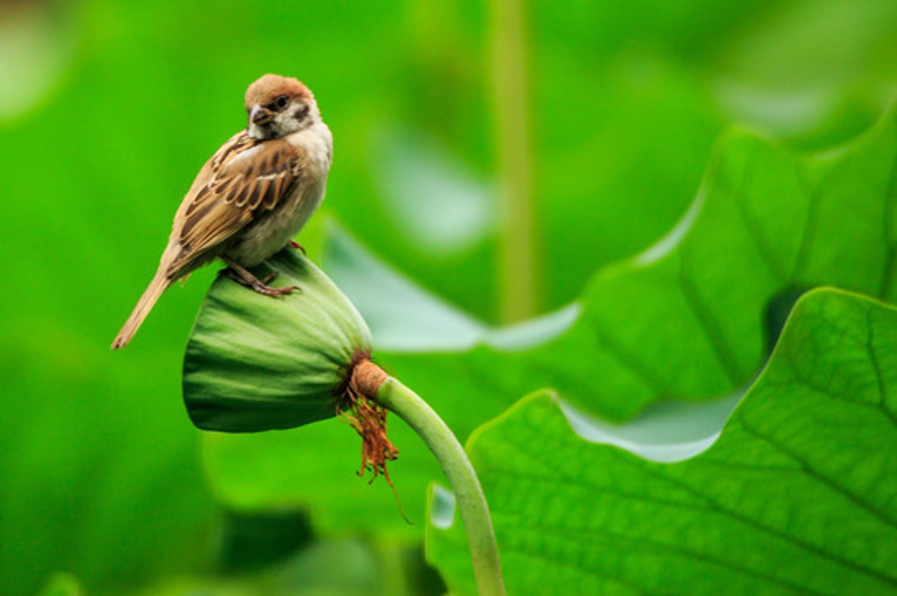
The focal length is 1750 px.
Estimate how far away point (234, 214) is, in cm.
70.4
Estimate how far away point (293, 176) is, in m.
0.71
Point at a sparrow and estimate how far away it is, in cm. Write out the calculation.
Location: (249, 194)
Edge pixels: (123, 346), (315, 101)
Size in the image = sqrt((315 - 123)**2 + (346 - 101)**2) = 311 px
True size ~ 12.6 cm
Depth = focal length * true size / size in the image = 1750 * 12.6 / 311 = 70.9 cm
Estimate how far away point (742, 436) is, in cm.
78.5
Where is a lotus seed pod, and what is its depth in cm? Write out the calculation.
Location: (272, 351)
Edge pixels: (187, 411), (346, 298)
Size in the image = sqrt((346 - 187)**2 + (411 - 298)**2) = 195 px
True size ~ 7.7 cm
Depth = focal length * true size / size in the image = 1750 * 7.7 / 195 = 69.1 cm
